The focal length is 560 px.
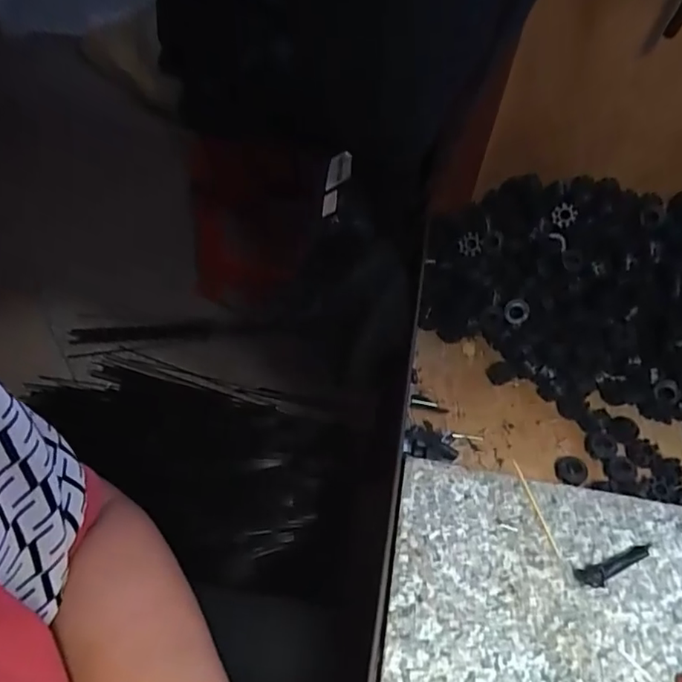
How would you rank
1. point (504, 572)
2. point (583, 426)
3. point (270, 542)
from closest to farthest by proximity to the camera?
point (504, 572) < point (583, 426) < point (270, 542)

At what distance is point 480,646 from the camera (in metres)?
0.29

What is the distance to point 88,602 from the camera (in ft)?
0.90

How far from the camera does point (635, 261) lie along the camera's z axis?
1.413ft

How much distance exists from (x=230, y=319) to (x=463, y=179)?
109.8cm

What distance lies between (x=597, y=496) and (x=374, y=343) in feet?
2.70

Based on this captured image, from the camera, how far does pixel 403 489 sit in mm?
341

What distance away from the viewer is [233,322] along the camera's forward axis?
4.733 ft

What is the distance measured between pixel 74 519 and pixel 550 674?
256 millimetres

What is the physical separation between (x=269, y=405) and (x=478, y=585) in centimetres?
101.9

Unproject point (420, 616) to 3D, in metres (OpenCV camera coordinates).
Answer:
(0.043, 0.147, 0.299)

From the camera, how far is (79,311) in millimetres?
1490

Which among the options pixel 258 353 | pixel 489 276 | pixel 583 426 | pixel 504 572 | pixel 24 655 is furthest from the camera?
pixel 258 353

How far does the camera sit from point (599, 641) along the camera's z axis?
297 millimetres

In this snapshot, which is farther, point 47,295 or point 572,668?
point 47,295

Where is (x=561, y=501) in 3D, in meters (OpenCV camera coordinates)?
(0.135, 0.098, 0.341)

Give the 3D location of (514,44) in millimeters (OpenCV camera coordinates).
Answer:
(119, -203, 383)

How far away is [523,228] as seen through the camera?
45.1 cm

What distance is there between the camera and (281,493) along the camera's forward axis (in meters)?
1.02

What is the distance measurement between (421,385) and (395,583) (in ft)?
0.49

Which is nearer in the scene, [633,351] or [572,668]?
[572,668]

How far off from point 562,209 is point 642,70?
10.9 cm
